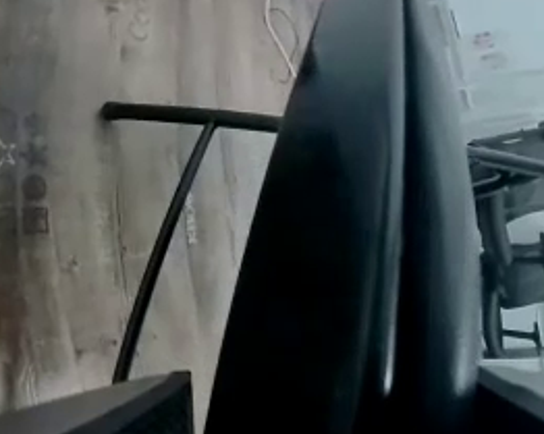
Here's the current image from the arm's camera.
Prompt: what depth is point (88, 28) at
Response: It's roughly 15.8 in from the lens.

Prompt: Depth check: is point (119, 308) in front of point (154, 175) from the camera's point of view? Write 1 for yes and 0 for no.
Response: 1

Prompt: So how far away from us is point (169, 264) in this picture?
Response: 18.7 in from the camera.

